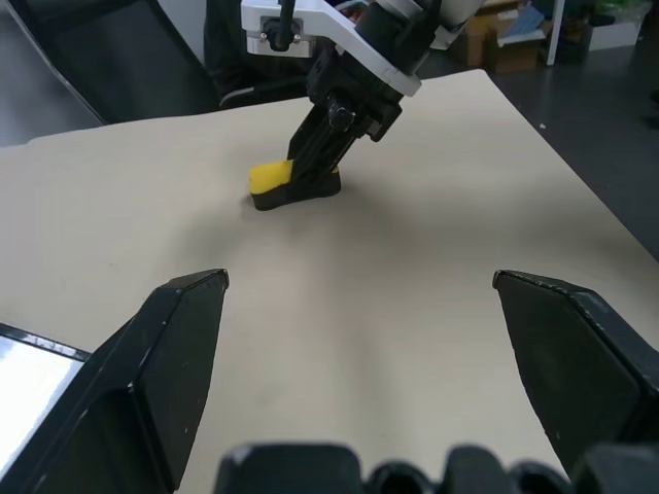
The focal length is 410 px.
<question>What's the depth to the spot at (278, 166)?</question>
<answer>approx. 0.30m</answer>
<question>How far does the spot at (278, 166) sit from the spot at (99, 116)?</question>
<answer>approx. 0.85m</answer>
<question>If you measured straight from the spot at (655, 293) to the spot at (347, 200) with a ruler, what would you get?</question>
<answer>approx. 0.20m</answer>
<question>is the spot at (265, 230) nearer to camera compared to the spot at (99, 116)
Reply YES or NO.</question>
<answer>YES</answer>
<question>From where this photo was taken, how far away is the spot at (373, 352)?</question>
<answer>approx. 0.21m</answer>
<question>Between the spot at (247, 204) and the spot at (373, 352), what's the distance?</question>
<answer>approx. 0.18m</answer>
